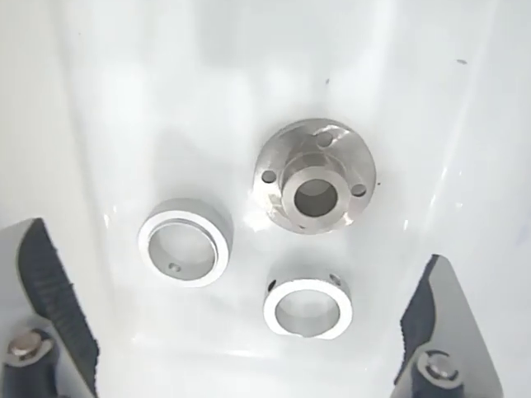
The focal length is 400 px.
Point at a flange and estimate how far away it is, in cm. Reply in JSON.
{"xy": [313, 171], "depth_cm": 16.3}
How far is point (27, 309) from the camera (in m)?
0.091
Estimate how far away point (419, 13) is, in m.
0.148
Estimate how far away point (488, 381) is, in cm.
8.5
